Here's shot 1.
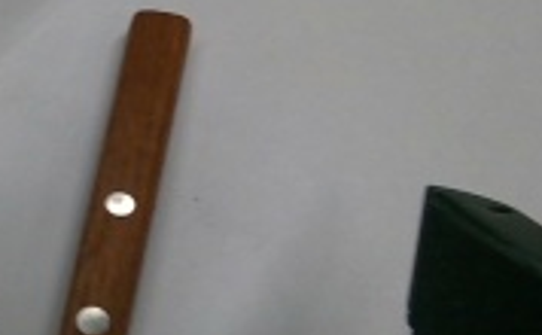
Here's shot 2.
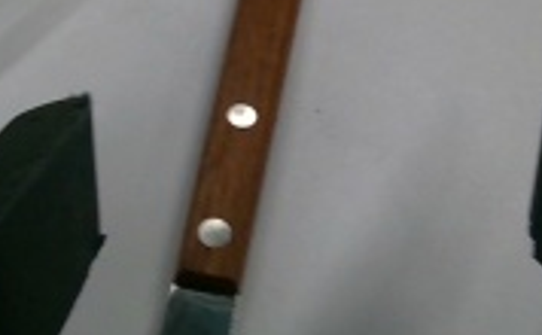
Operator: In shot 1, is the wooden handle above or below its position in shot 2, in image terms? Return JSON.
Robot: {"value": "below"}
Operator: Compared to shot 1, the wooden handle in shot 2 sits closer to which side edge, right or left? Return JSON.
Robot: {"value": "right"}
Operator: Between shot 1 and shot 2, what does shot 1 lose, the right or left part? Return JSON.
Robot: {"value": "left"}
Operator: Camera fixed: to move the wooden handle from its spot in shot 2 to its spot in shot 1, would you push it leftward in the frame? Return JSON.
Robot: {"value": "yes"}
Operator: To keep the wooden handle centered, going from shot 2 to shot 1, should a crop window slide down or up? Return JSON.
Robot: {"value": "down"}
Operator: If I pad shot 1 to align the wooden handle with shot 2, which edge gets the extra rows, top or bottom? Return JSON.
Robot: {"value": "bottom"}
